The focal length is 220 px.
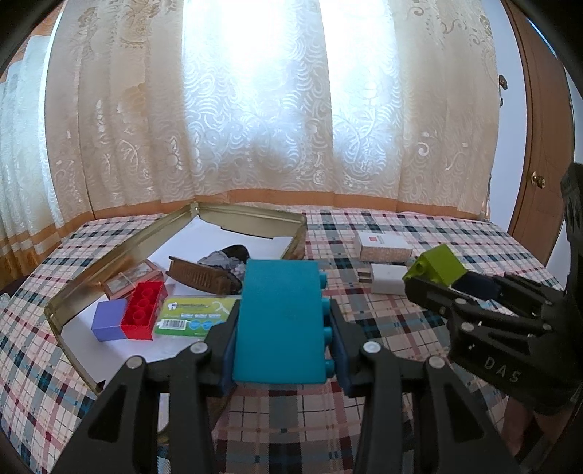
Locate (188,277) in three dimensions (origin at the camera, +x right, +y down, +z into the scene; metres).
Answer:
(-0.099, 0.028, 0.212)

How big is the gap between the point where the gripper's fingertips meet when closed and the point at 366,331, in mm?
106

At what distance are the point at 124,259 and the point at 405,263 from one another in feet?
1.238

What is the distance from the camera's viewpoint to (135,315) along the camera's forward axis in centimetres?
16.1

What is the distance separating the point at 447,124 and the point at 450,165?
0.318ft

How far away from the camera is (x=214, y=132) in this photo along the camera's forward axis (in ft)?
1.157

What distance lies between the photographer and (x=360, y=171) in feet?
1.331

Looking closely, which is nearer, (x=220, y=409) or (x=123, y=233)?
(x=220, y=409)

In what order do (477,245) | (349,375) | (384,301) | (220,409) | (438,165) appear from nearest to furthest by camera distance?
(349,375) < (220,409) < (384,301) < (477,245) < (438,165)

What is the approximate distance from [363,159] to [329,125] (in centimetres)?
9.4

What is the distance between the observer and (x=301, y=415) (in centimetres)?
12.4

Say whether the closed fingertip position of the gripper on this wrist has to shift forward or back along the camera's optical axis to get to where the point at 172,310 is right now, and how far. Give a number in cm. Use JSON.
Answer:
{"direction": "forward", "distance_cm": 3.4}

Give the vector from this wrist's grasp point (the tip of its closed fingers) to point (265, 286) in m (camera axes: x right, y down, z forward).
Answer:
(-0.009, -0.017, -0.025)

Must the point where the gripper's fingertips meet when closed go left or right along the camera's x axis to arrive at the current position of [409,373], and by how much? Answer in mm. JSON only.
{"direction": "right", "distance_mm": 46}

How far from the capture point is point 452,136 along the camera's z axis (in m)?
0.337

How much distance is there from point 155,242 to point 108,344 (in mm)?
166

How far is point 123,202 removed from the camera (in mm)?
410

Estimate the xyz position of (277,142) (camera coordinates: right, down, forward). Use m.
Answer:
(-0.015, -0.199, 0.380)

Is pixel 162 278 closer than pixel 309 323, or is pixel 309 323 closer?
pixel 309 323

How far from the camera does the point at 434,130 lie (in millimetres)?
341

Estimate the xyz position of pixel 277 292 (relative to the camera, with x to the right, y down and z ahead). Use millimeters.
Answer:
(-4, 20, 103)

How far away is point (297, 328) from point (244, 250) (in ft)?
0.471

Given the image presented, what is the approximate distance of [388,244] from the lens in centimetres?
28.1

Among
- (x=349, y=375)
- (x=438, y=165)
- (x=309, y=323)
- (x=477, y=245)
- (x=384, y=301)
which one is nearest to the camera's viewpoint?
(x=349, y=375)

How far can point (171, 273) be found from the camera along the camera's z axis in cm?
22.9

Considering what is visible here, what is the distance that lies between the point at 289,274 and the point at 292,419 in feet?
0.349
